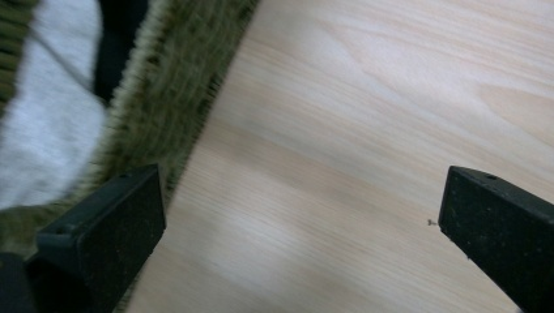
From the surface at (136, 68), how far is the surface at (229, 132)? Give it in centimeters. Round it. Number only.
7
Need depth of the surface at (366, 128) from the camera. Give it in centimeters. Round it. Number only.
15
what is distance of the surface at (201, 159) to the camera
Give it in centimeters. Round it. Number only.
16
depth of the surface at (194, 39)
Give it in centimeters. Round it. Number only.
12
